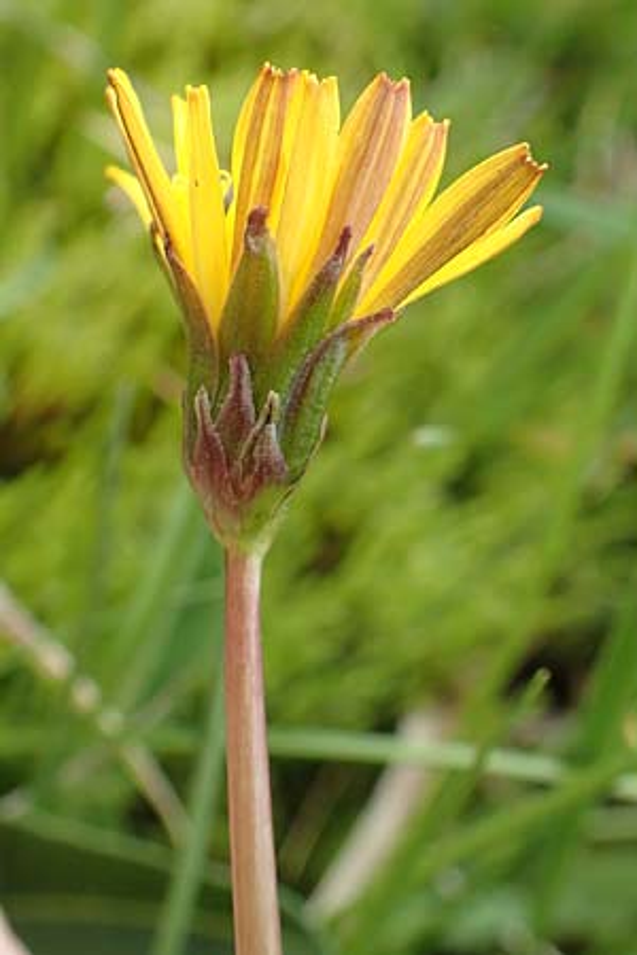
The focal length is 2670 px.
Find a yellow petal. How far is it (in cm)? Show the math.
Pixel: (207, 206)
Endpoints: (198, 88), (213, 325)
Span in the image = sqrt((213 - 198)^2 + (325 - 88)^2) = 237 px
Actual span ≈ 1.1 cm
Depth = focal length * actual span / span in the image = 2670 * 1.1 / 237 = 12.4 cm
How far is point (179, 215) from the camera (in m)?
0.124
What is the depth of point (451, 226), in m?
0.124
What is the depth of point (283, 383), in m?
0.126
